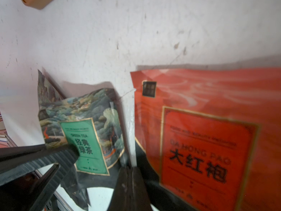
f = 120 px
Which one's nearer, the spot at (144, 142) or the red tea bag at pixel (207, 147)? The red tea bag at pixel (207, 147), it seems.
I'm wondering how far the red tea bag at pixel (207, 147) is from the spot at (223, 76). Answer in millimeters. Estimated: 31 millimeters.
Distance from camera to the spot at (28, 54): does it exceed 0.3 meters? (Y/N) N
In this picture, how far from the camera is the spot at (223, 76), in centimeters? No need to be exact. The depth is 5 centimeters.
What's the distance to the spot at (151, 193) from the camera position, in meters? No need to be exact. Around 0.09 meters.
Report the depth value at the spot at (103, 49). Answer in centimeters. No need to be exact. 8 centimeters from the camera.
